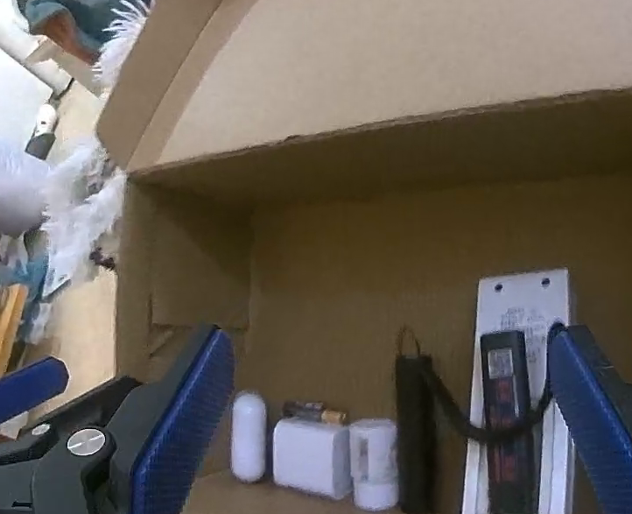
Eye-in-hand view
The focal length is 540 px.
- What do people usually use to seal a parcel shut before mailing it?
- Packing tape
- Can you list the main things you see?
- Open box, small white items, batteries, black corded device, fluffy white material
- Please determine whether the point at (214, 300) is closer to the camera than the point at (18, 16). (Y/N)
- Y
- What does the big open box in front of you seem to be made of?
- Cardboard
- The point seen at (561, 496) is how far from the camera in cm? Round it.
- The depth is 18 cm.
- What distance separates the point at (619, 40) from the camera in cm? Round it.
- 15 cm or so.
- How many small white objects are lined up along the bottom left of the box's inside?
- Three
